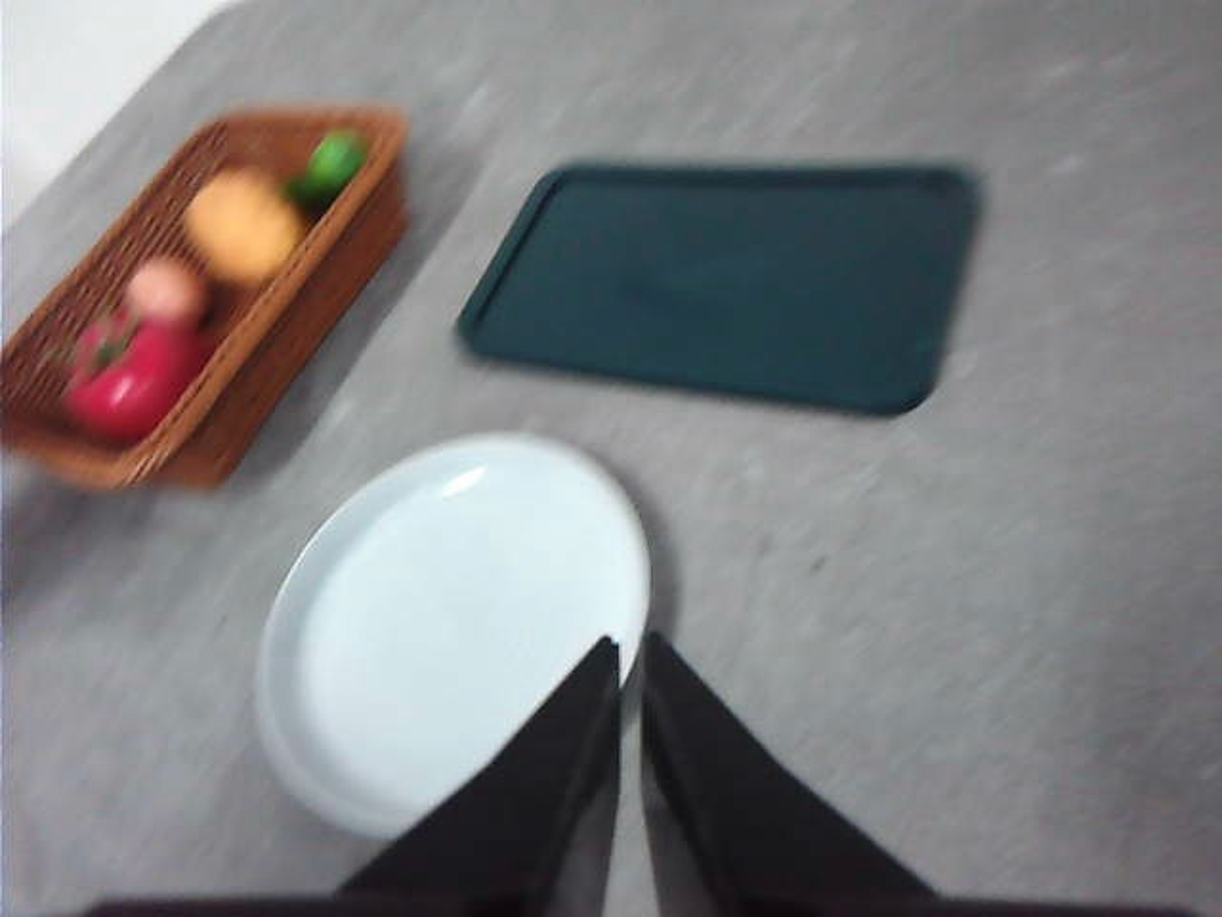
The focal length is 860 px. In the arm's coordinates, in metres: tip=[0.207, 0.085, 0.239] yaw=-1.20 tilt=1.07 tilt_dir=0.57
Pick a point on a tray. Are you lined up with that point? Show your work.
Tray: at (270, 325)
Spot straight below the gripper: below the image
Error right in the image ≈ -0.260 m
Error up in the image ≈ 0.297 m
Image right, in the arm's axes = (cos(yaw), sin(yaw)) = (cos(-1.20), sin(-1.20)) = (0.362, -0.932)
Image up, in the arm's axes = (-sin(yaw), cos(yaw)) = (0.932, 0.362)
Move = error right × image right + error up × image up = -0.260 × (0.362, -0.932) + 0.297 × (0.932, 0.362) = (0.183, 0.350) m
Goal = tip + move = (0.207, 0.085) + (0.183, 0.350) = (0.390, 0.435) m
Length of the move = √(0.183² + 0.350²) = 0.395 m
Lined up (within 0.02 m)? 0.395 ≥ 0.02, so no
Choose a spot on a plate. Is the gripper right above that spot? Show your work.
Plate: at (461, 583)
Spot straight below the gripper: below the image
Error right in the image ≈ -0.156 m
Error up in the image ≈ 0.150 m
Image right, in the arm's axes = (cos(yaw), sin(yaw)) = (cos(-1.20), sin(-1.20)) = (0.362, -0.932)
Image up, in the arm's axes = (-sin(yaw), cos(yaw)) = (0.932, 0.362)
Move = error right × image right + error up × image up = -0.156 × (0.362, -0.932) + 0.150 × (0.932, 0.362) = (0.083, 0.200) m
Goal = tip + move = (0.207, 0.085) + (0.083, 0.200) = (0.290, 0.285) m
Length of the move = √(0.083² + 0.200²) = 0.217 m
Lined up (within 0.02 m)? 0.217 ≥ 0.02, so no
